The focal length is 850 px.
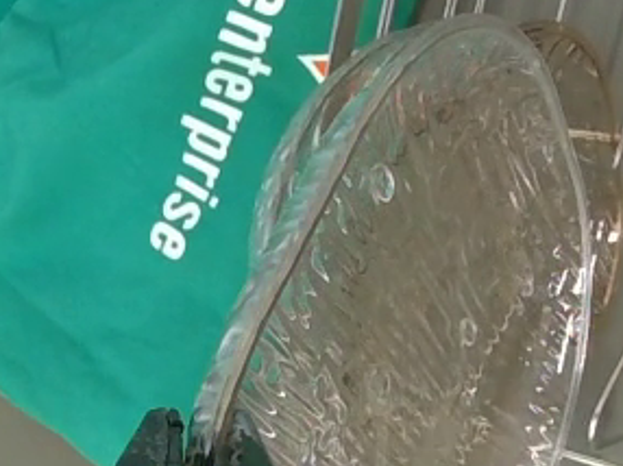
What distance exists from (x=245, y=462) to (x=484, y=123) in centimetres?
11.2

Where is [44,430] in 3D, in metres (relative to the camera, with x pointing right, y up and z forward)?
(-0.140, -0.103, 0.425)

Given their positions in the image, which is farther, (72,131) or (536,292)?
(72,131)

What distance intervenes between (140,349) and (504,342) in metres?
0.193

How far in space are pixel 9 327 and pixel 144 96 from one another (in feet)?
0.426

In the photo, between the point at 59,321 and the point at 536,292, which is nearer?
the point at 536,292

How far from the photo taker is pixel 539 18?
0.338 metres

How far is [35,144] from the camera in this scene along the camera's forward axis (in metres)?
0.372

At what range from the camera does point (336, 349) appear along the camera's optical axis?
0.565ft

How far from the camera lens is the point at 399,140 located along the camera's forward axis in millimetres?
179

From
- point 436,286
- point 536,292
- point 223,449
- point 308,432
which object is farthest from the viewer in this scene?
point 536,292

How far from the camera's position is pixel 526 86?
0.205 meters

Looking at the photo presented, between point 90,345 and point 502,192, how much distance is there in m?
0.228

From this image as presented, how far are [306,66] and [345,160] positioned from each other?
18.2 cm

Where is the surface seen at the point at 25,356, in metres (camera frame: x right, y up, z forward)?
(-0.134, -0.057, 0.383)

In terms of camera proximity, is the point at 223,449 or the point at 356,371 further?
the point at 356,371

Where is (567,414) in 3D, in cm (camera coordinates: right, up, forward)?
(6.7, -4.9, 23.3)

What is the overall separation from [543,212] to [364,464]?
8.1 cm

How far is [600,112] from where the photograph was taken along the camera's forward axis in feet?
1.057

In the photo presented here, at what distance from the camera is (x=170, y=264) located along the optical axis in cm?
36.4

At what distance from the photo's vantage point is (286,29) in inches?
13.04

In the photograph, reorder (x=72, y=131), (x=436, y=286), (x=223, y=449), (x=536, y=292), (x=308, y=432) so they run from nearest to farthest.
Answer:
1. (x=223, y=449)
2. (x=308, y=432)
3. (x=436, y=286)
4. (x=536, y=292)
5. (x=72, y=131)

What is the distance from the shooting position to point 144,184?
37.0 cm
